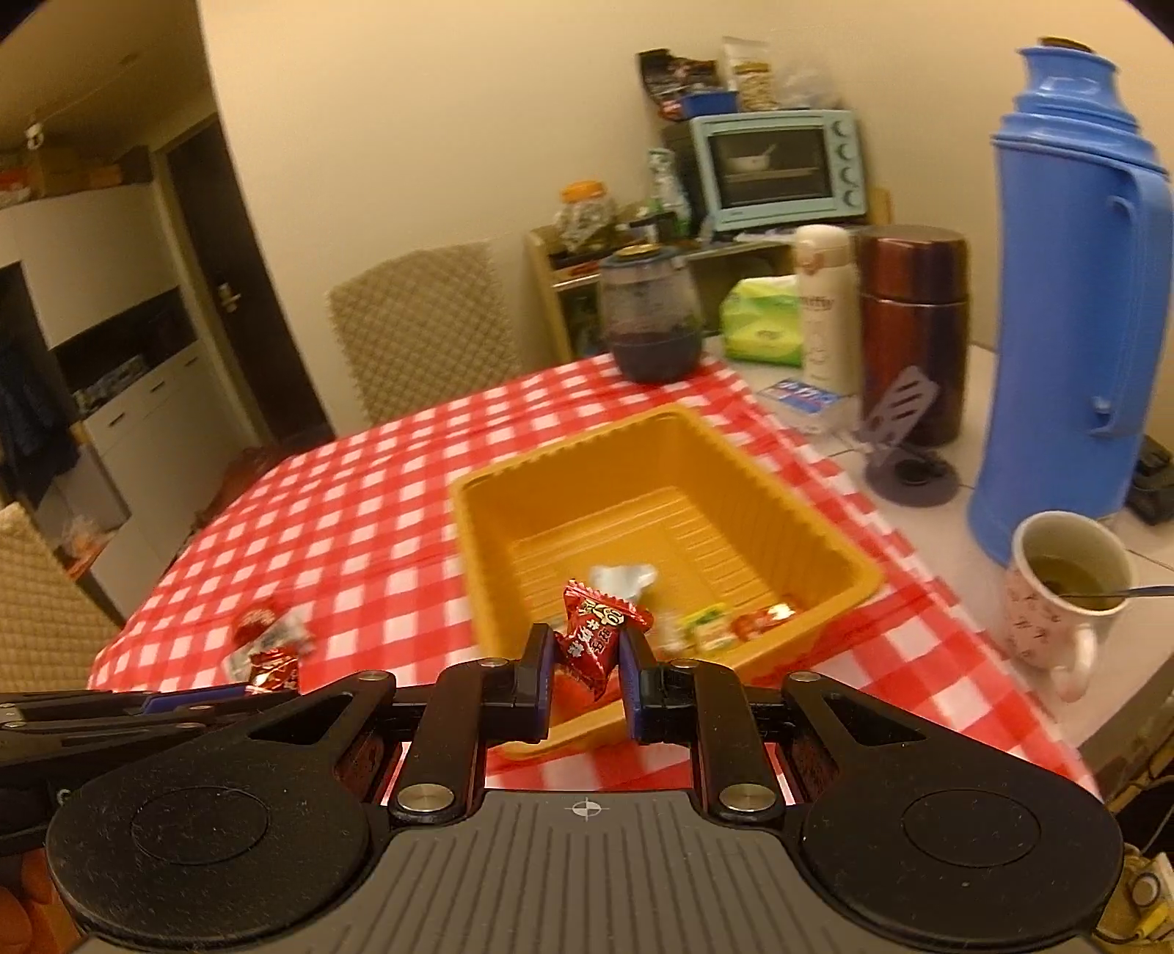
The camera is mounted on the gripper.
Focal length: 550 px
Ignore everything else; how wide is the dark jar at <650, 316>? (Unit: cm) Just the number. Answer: 12.2
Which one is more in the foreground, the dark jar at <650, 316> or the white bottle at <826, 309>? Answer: white bottle
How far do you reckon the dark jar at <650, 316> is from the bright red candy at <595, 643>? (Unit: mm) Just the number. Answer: 552
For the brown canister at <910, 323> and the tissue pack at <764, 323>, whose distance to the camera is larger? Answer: tissue pack
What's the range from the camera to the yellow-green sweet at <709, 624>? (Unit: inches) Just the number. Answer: 12.9
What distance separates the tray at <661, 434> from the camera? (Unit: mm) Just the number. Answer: 465
